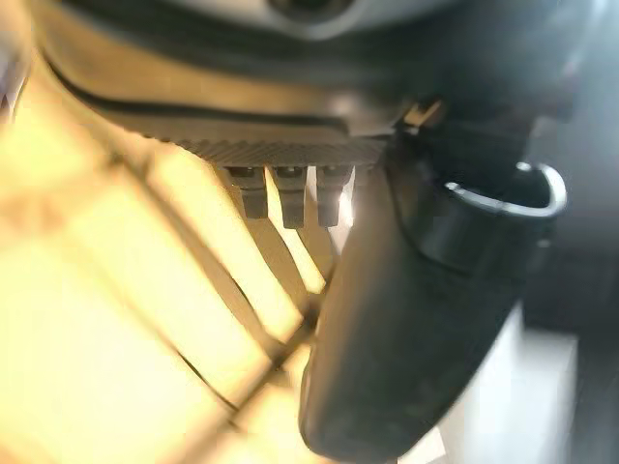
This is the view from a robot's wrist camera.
the surface at [395, 318] observed depth: 6.2 cm.
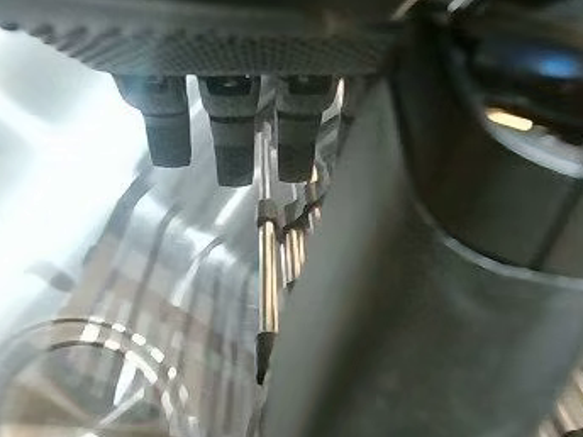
the surface at [324, 282] observed depth: 6.6 cm.
